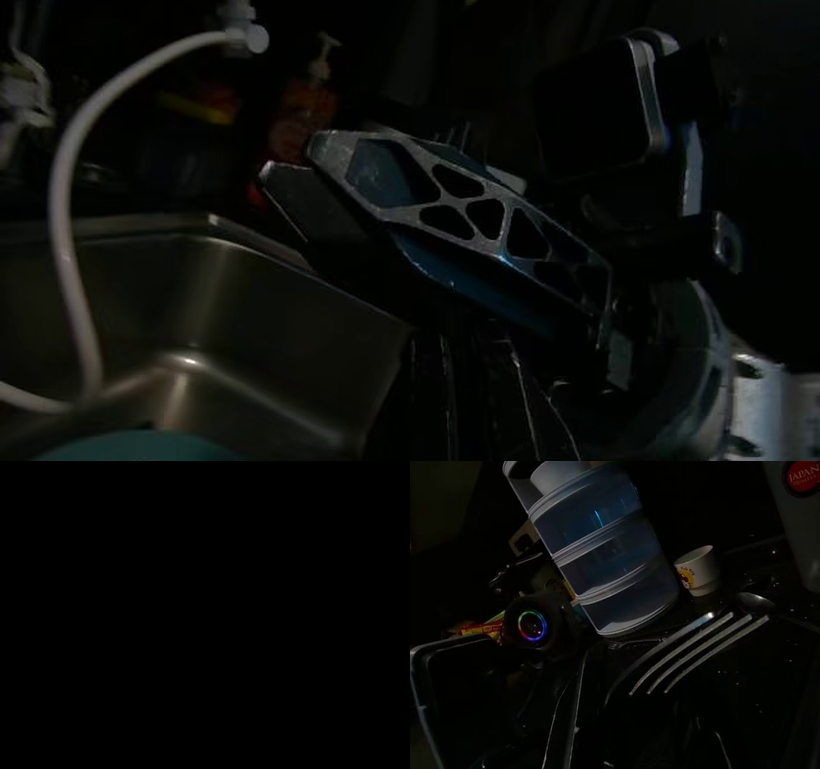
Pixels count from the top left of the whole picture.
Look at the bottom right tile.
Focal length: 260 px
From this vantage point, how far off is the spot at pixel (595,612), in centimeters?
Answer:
58.6
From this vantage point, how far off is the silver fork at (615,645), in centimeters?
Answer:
53.1
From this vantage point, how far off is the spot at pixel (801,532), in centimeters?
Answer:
32.1
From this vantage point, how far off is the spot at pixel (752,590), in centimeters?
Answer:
43.2
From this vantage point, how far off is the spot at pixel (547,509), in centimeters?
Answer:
48.2
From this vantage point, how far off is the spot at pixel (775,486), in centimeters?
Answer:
31.5
